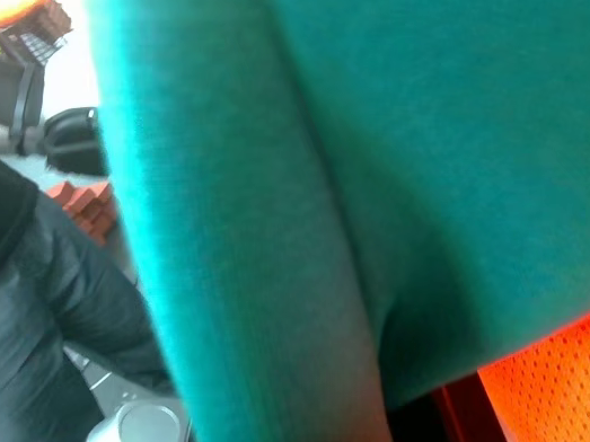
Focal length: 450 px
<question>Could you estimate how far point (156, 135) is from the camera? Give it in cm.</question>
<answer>~4.9 centimetres</answer>
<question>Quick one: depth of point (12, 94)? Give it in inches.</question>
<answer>~11.4 inches</answer>
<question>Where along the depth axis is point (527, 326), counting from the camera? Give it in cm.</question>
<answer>~6.8 centimetres</answer>
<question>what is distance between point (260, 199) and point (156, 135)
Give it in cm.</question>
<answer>~1.4 centimetres</answer>
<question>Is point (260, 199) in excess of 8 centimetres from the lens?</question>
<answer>No</answer>
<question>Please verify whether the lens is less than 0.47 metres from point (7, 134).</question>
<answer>Yes</answer>
